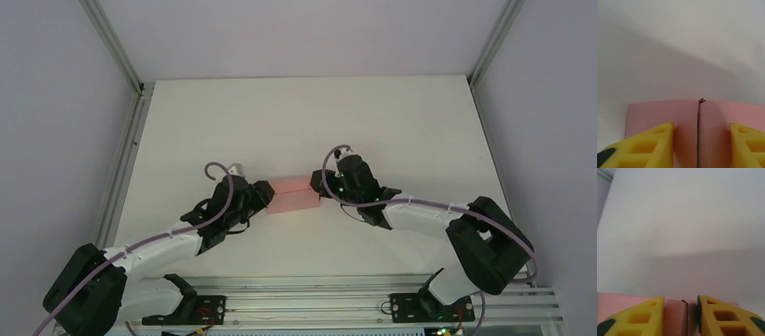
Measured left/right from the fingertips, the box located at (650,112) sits 4.3cm to the left.
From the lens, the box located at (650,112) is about 12.5cm away.
